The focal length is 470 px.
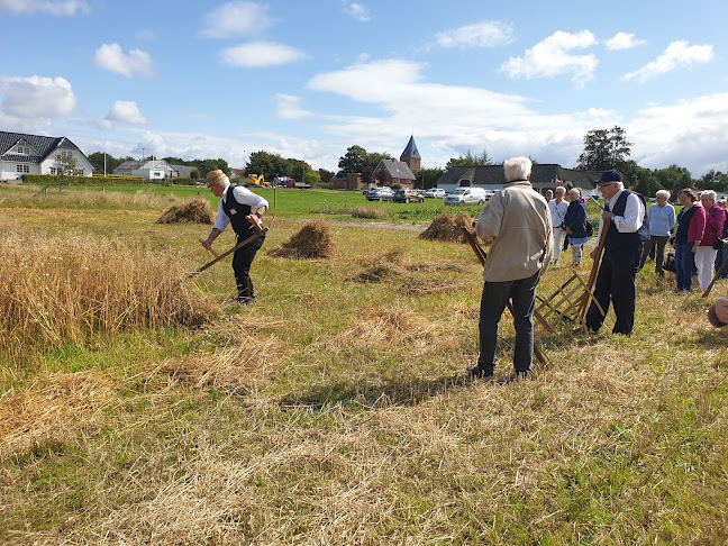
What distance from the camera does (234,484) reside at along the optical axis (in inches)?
112

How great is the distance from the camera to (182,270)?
19.3ft

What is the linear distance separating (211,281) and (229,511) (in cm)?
580

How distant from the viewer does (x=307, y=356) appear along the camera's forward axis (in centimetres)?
493

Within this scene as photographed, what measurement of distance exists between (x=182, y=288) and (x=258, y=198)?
167 centimetres

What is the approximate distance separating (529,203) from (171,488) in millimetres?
3415

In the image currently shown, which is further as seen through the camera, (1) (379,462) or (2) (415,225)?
(2) (415,225)

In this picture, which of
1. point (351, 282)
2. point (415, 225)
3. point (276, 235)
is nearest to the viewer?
point (351, 282)

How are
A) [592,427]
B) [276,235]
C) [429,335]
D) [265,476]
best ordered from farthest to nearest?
[276,235], [429,335], [592,427], [265,476]

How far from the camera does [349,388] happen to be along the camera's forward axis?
424 centimetres

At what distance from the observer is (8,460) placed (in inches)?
121

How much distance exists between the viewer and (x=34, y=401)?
3666 millimetres

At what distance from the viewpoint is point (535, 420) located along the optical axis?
3.65 meters

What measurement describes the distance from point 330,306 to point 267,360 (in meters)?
2.32

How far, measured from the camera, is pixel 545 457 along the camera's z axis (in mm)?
3254

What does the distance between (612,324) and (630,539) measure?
14.6ft

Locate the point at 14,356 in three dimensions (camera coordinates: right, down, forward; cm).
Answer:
(-327, 78, 442)

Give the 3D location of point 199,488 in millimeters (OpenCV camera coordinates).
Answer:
(-974, 1274, 2795)

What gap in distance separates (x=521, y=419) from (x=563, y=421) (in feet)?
1.05

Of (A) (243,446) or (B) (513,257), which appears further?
(B) (513,257)

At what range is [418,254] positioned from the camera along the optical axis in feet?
42.3

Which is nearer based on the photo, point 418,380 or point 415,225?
point 418,380

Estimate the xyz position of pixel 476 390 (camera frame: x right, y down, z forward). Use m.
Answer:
(1.00, 1.04, 4.17)
